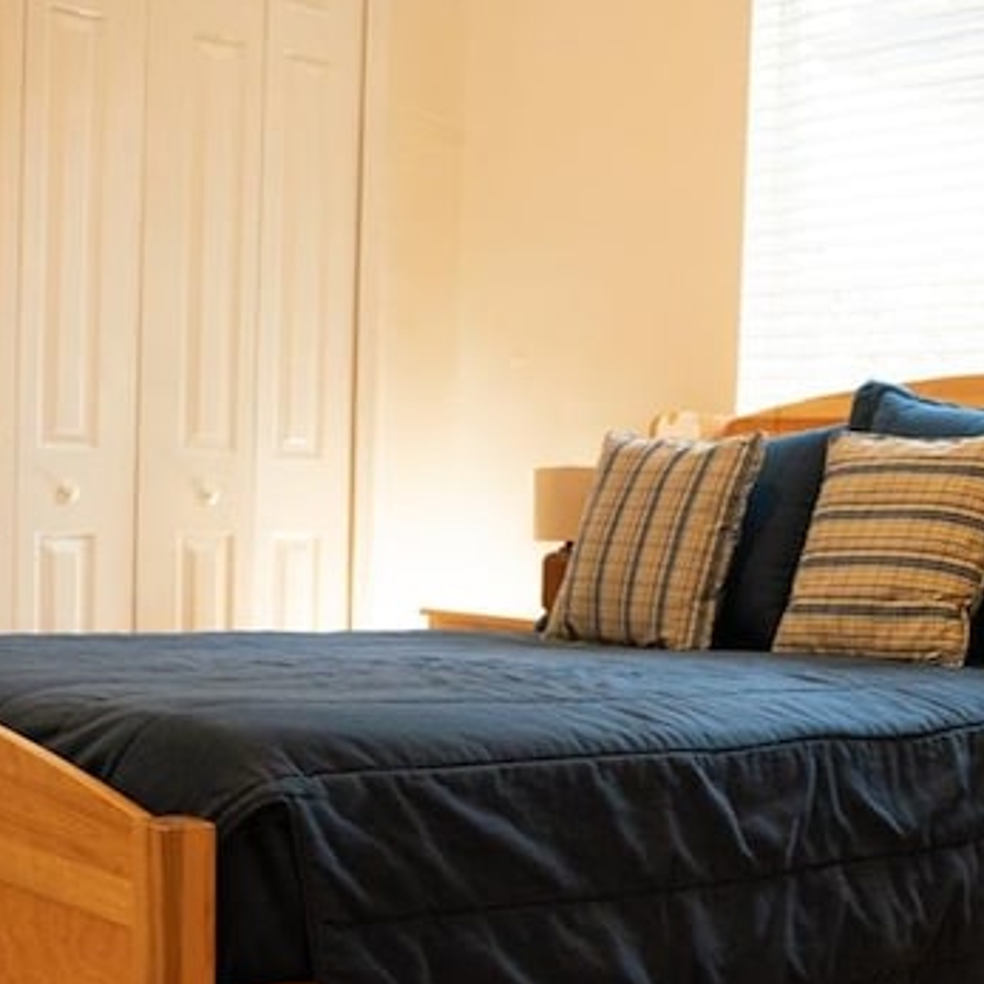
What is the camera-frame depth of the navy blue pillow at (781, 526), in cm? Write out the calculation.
Edges: (801, 432), (738, 651)
Actual size across the view: about 36.8 cm
Size in pixels = sqrt((801 - 738)^2 + (651 - 432)^2) = 228 px
Focal length: about 1960 px
Depth = focal length * actual size / size in pixels = 1960 * 36.8 / 228 = 316.4 cm
